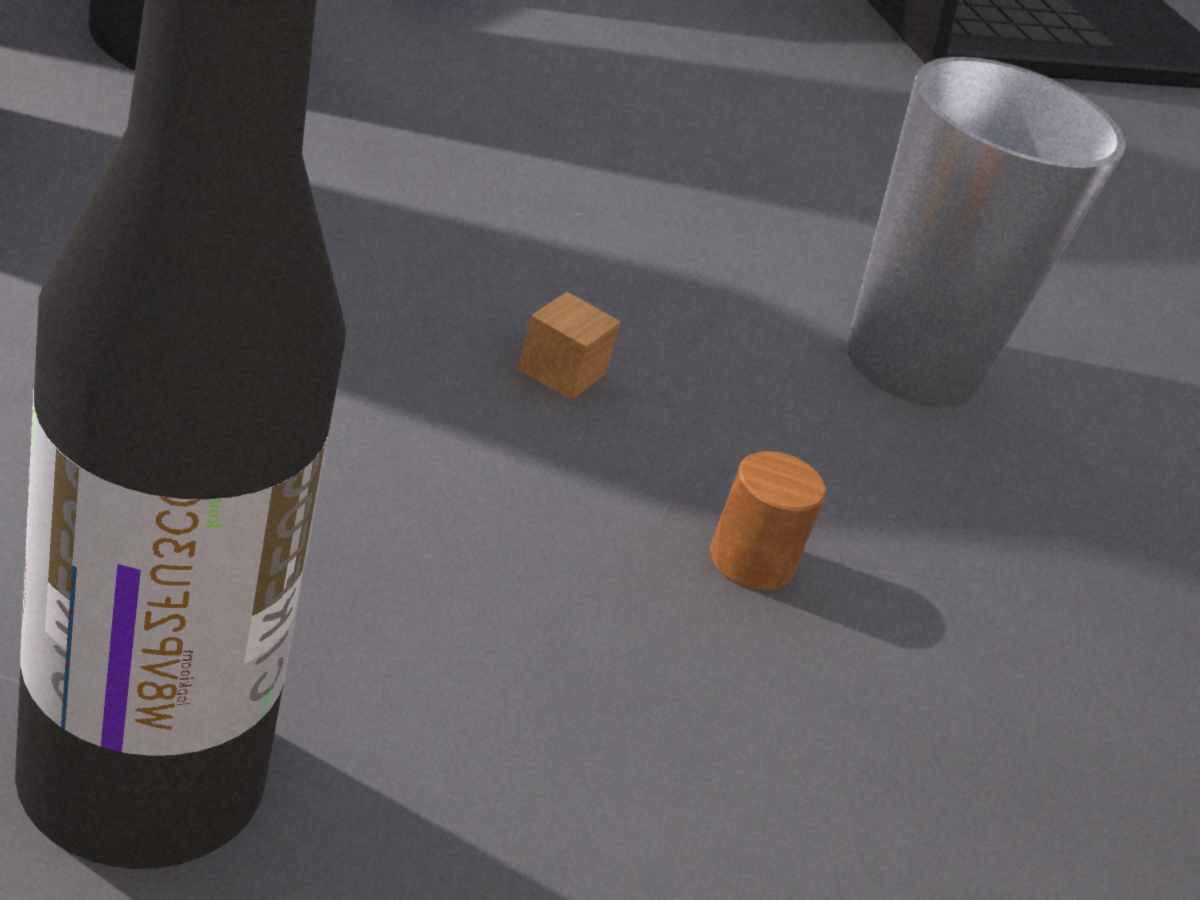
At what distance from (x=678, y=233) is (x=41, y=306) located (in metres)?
0.394

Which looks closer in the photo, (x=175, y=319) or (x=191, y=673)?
(x=175, y=319)

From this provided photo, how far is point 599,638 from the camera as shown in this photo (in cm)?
50.7

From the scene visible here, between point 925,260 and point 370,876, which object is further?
point 925,260

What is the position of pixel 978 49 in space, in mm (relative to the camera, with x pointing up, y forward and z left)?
(205, 896, -193)

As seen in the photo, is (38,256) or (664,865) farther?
(38,256)

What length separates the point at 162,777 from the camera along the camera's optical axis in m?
0.391

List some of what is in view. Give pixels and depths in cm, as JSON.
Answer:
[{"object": "cube", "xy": [568, 345], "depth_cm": 58.6}]

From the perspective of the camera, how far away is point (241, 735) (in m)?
0.397

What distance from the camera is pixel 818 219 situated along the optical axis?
0.738m

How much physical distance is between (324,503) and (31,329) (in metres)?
0.116

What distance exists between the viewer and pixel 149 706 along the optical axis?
0.376 m

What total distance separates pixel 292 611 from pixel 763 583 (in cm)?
19.0

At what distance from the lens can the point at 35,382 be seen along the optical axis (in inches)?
13.70

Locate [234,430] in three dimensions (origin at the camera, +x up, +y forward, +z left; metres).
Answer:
(0.004, 0.334, 0.070)

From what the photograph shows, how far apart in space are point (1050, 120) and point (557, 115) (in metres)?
0.221

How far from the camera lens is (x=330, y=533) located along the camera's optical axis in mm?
515

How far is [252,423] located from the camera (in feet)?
1.099
